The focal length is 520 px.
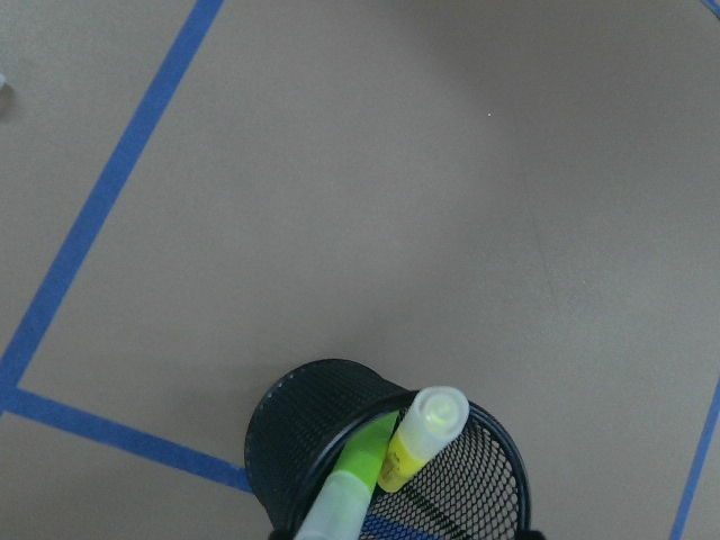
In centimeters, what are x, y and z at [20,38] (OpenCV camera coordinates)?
(-13.9, -9.4, 21.1)

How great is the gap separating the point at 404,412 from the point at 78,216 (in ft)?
0.515

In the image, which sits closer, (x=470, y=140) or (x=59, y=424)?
(x=59, y=424)

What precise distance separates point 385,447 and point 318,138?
15.1 cm

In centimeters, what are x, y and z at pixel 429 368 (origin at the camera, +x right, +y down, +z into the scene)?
(3.7, 5.3, 27.6)

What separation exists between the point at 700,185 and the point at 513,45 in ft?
0.544

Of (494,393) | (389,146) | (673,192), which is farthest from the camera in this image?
(673,192)

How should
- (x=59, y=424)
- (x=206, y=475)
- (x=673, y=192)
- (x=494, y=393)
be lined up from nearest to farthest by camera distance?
(x=59, y=424) < (x=206, y=475) < (x=494, y=393) < (x=673, y=192)

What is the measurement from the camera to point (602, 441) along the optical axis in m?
0.317

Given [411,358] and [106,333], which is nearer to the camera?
[106,333]

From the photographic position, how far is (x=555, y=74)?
0.307 metres

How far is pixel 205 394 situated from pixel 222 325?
32 mm

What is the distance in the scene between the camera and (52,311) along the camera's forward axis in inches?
8.45

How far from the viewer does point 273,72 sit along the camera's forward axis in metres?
0.248

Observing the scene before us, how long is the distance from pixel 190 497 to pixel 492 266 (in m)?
0.192

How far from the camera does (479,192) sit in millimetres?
288

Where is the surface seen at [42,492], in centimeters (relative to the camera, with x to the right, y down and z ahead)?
(-13.1, 9.2, 21.3)

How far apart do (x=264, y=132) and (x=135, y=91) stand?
5.8cm

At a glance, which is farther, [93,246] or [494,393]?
[494,393]

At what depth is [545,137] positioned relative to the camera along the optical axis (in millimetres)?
304

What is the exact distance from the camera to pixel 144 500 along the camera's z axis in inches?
8.92

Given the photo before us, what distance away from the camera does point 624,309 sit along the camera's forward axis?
1.063 ft

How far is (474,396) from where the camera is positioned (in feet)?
0.938
